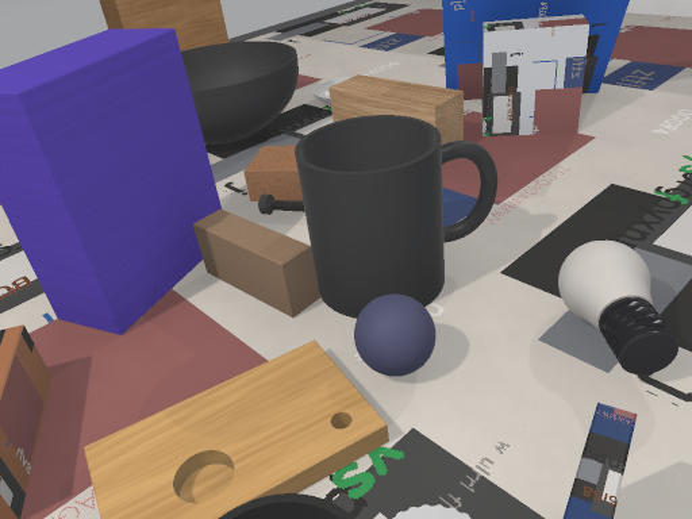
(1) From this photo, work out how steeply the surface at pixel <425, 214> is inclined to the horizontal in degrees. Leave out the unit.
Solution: 90
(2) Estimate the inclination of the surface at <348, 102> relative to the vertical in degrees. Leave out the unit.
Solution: 0
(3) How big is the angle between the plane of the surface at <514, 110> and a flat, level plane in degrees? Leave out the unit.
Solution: 90
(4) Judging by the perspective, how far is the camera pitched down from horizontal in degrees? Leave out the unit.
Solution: 33
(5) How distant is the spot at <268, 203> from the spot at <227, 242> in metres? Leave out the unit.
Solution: 0.098
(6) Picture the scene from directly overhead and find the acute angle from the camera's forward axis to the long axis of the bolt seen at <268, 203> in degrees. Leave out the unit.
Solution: 67
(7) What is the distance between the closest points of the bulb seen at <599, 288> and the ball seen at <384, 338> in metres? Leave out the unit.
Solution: 0.070
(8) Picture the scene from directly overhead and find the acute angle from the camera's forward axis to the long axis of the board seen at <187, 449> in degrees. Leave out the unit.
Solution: 64
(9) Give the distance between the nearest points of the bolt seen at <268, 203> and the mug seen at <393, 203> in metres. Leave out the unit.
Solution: 0.053
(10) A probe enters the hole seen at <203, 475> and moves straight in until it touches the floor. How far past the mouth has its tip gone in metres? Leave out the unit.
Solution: 0.009
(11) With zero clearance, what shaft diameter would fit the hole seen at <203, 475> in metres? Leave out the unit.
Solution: 0.025
